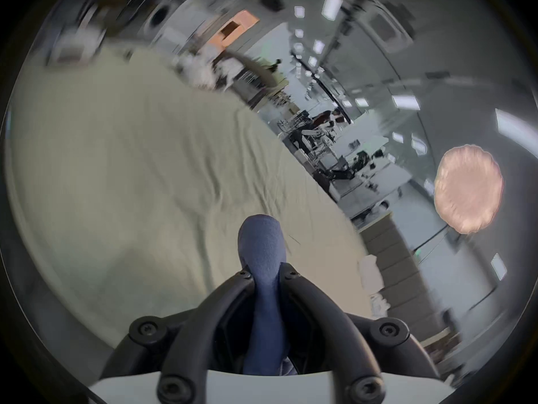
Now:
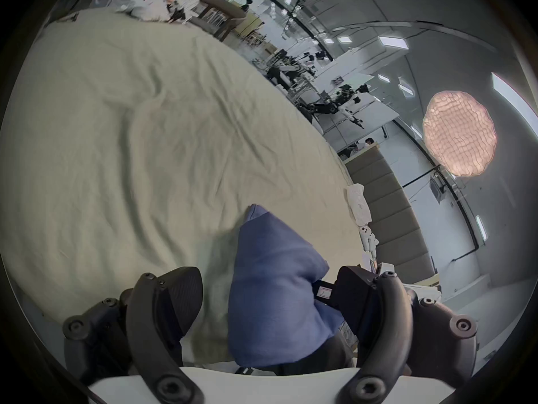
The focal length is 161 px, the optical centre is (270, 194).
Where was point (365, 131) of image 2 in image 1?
[379, 195]
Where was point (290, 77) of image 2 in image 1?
[310, 141]
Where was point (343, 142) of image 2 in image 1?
[358, 206]
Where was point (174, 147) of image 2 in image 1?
[234, 250]
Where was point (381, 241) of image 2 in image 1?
[393, 305]
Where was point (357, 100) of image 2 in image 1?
[372, 165]
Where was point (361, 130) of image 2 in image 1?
[376, 195]
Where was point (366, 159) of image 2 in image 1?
[380, 227]
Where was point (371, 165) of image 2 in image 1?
[384, 234]
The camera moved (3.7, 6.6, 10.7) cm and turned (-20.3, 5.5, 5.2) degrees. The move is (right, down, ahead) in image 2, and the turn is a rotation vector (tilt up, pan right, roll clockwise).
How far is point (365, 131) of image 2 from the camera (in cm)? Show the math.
Match in image 1: (379, 195)
Lens distortion: too large to triangulate
Estimated depth ≈ 257.8 cm
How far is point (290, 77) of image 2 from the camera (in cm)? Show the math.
Match in image 1: (310, 141)
Lens distortion: too large to triangulate
Estimated depth ≈ 344.2 cm
